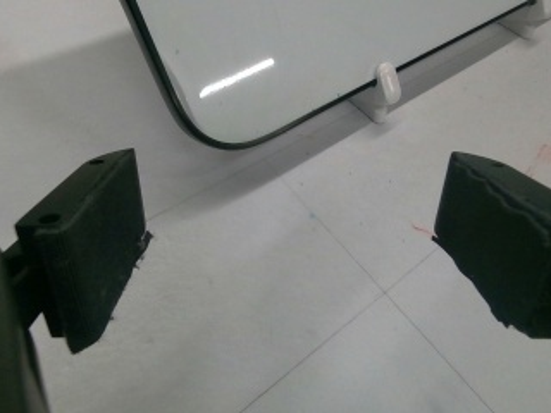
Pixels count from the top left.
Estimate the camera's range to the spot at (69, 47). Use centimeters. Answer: 23.7 cm
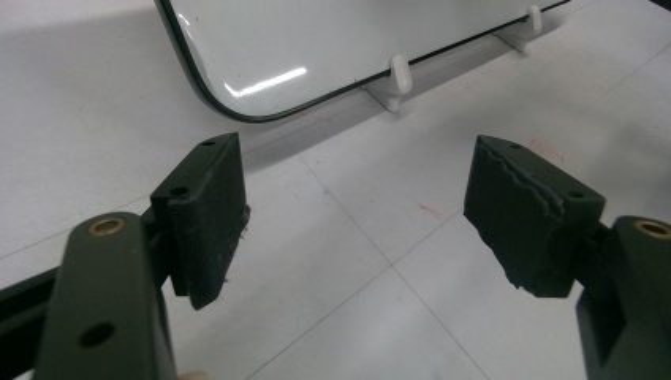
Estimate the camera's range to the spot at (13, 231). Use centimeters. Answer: 13.8 cm
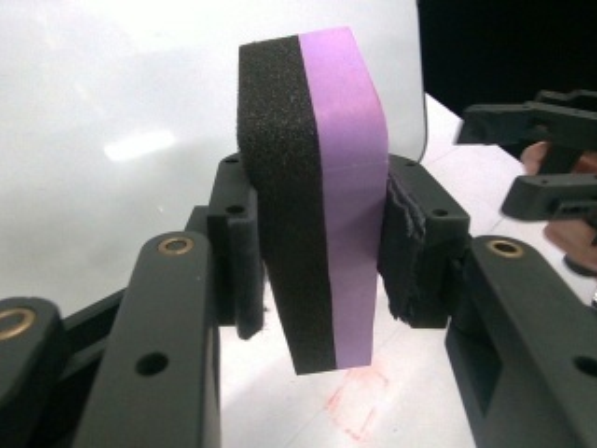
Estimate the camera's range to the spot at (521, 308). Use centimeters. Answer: 5.9 cm
